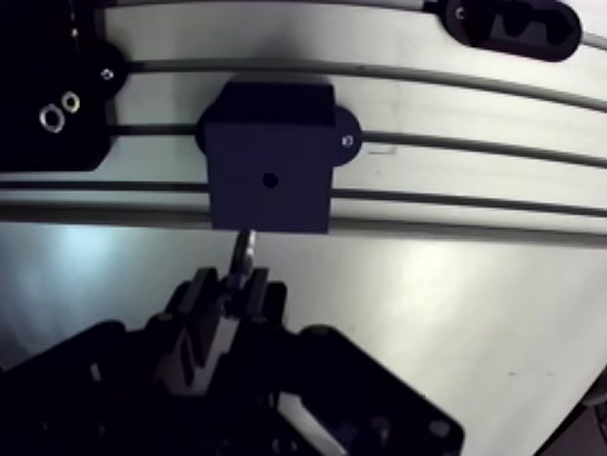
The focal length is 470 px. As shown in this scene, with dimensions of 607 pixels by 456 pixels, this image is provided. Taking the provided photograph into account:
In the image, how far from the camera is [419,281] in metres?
0.40

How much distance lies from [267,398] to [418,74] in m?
0.27

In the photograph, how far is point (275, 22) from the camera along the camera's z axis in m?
0.28

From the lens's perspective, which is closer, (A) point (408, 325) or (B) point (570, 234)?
(B) point (570, 234)

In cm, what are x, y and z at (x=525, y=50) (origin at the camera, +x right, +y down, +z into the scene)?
(14.2, -11.5, 25.9)

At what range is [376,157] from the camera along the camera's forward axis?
1.118 ft

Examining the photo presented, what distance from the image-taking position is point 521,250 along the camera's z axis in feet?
1.24

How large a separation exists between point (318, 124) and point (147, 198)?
0.595ft

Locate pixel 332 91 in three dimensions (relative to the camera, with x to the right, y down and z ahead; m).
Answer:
(0.019, -0.090, 0.297)

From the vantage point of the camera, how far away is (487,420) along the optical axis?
0.55 m

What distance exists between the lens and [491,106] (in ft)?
1.02

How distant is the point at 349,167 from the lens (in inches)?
13.63

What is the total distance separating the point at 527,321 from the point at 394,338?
14.1 cm

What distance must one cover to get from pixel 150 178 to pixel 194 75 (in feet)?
0.31

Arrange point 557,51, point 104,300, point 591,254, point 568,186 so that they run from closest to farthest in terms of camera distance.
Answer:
point 557,51, point 568,186, point 591,254, point 104,300

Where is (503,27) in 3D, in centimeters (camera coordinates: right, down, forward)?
(11.8, -12.1, 24.0)

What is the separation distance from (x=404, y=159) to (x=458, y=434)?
0.27 meters

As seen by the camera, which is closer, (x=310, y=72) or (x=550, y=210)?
(x=310, y=72)

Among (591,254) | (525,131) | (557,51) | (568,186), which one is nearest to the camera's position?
(557,51)

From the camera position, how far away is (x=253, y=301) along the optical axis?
14.9 cm

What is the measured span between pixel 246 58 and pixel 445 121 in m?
0.15

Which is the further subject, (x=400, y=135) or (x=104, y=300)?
(x=104, y=300)

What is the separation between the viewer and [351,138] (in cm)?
32.1
